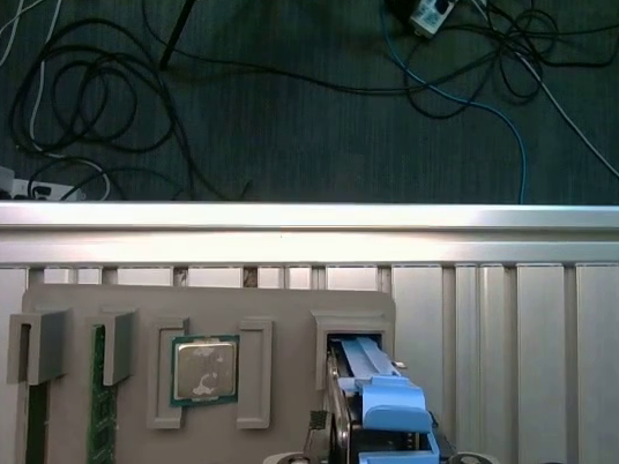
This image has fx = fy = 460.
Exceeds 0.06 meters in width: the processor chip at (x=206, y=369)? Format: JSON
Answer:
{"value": false}
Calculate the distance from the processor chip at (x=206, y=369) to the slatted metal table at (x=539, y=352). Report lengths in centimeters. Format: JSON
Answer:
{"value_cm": 20.2}
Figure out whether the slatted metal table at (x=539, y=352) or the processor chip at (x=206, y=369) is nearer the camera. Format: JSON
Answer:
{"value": "processor chip"}
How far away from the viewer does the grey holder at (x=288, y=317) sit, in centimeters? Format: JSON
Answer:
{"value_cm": 26.2}
